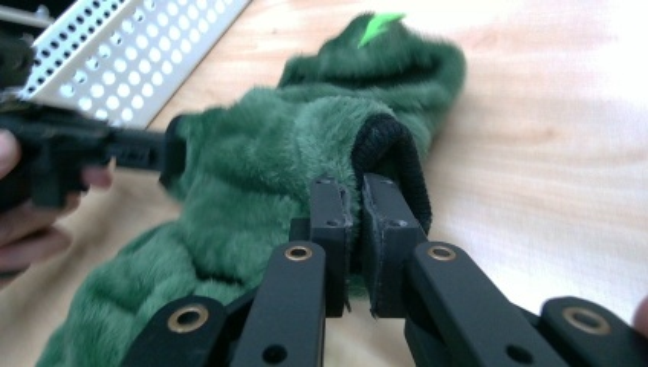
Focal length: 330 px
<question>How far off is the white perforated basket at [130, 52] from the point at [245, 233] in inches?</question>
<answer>Roughly 10.8 inches.</answer>
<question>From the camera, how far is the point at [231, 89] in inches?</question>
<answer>11.1 inches or so.</answer>
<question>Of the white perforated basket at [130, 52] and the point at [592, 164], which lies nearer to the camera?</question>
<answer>The point at [592, 164] is in front.</answer>
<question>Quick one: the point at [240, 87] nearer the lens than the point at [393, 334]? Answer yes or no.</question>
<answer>No.</answer>
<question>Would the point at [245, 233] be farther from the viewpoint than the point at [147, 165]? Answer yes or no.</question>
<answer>No.</answer>
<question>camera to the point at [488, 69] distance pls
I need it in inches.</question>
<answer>That's 6.8 inches.</answer>
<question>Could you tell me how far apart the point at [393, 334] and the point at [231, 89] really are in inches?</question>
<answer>I'd say 9.2 inches.</answer>
